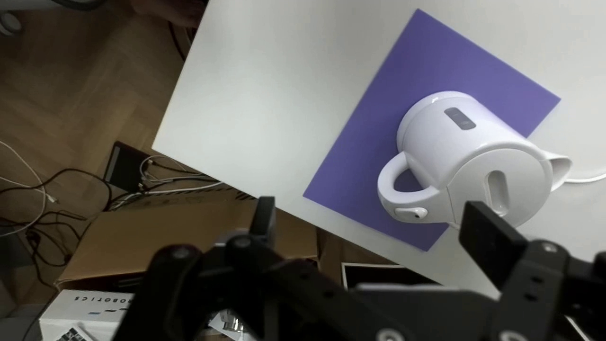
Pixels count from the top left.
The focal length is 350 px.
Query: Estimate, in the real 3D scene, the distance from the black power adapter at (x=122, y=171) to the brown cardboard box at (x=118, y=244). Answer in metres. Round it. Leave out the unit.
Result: 0.40
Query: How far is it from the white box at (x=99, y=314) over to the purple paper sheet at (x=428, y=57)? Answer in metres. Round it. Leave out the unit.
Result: 1.03
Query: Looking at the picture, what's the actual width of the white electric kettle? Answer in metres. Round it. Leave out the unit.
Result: 0.14
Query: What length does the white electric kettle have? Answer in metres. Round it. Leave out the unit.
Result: 0.21
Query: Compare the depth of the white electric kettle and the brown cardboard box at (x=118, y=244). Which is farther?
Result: brown cardboard box
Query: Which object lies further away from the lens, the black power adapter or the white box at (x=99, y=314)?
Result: black power adapter
